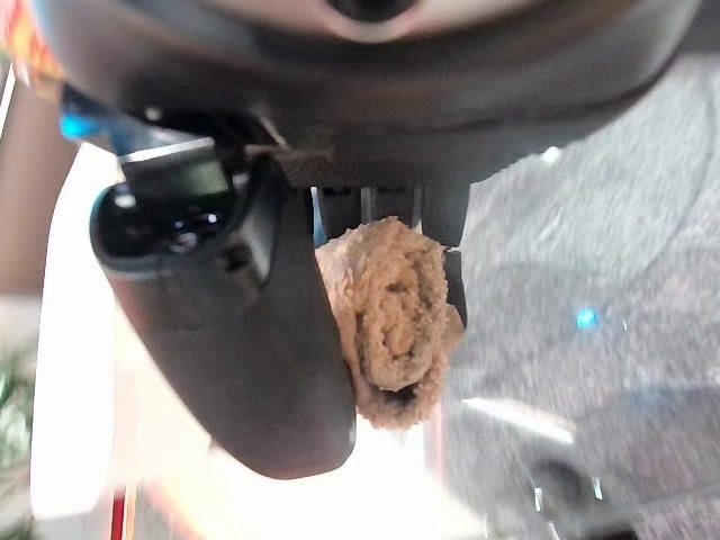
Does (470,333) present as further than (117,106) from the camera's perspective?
Yes

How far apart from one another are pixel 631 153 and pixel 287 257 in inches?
20.94

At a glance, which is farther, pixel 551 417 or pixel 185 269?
pixel 551 417

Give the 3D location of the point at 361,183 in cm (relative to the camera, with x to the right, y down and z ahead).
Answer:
(0.1, -2.3, 8.1)

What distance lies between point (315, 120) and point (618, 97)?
53 mm

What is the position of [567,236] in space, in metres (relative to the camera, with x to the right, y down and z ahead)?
(0.280, -0.061, 0.457)

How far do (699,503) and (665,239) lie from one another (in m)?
0.30

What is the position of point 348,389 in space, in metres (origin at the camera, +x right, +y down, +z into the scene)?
(-0.003, 0.028, 0.088)

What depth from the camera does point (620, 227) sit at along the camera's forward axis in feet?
1.38

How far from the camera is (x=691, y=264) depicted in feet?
1.21

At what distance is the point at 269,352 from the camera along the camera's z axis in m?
0.07

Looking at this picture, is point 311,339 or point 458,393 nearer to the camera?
point 311,339

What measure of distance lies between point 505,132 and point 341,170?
3.3 cm

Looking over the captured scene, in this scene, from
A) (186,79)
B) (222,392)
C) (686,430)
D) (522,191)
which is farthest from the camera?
(522,191)

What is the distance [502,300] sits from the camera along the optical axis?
498 millimetres

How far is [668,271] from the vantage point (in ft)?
1.24

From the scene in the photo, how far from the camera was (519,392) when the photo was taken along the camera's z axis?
1.535 ft

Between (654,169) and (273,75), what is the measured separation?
1.727ft

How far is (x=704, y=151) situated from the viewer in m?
0.38

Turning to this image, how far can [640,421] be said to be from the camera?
1.227 ft

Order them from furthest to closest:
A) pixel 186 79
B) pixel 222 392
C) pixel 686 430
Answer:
pixel 686 430 > pixel 222 392 > pixel 186 79

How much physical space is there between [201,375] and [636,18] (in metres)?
0.09

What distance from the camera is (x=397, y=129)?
59 mm
